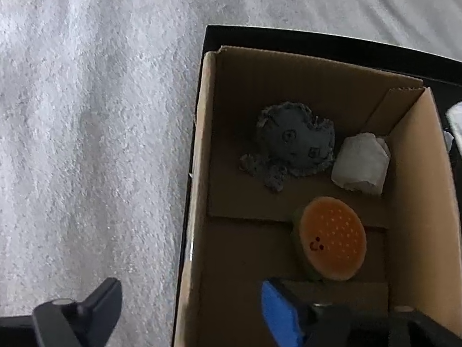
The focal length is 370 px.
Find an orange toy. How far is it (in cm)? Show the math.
Pixel: (332, 238)
Opposite edges: (329, 196), (329, 280)
Size in the image = 280 - 196 = 84 px
Real size ≈ 5.4 cm
Depth = focal length * real size / size in the image = 370 * 5.4 / 84 = 23.8 cm
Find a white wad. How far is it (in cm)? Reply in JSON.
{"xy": [362, 164], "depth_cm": 24.0}
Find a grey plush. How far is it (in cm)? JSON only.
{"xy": [294, 145], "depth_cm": 24.7}
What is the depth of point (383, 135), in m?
0.249
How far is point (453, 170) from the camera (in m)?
0.269
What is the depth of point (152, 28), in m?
0.354
